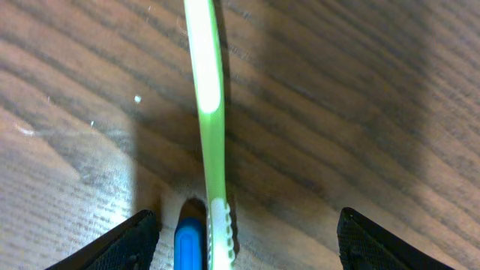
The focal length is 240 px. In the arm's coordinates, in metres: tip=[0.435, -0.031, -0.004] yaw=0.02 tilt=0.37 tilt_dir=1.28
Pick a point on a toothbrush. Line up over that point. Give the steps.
Toothbrush: at (205, 53)
Going straight down, the gripper lands at: (238, 216)
Error right in the picture: about -0.012 m
Error up in the picture: about 0.061 m
Picture right, in the arm's axes = (cos(yaw), sin(yaw)) = (cos(0.02), sin(0.02)) = (1.000, 0.020)
Picture up, in the arm's axes = (-sin(yaw), cos(yaw)) = (-0.020, 1.000)
Move = error right * picture right + error up * picture up = -0.012 * (1.000, 0.020) + 0.061 * (-0.020, 1.000) = (-0.013, 0.061) m
Goal = tip + move = (0.435, -0.031) + (-0.013, 0.061) = (0.422, 0.030) m
Length of the move = sqrt((-0.013)^2 + 0.061^2) = 0.062 m
Lined up to begin with (within 0.02 m)? 0.062 >= 0.02, so no
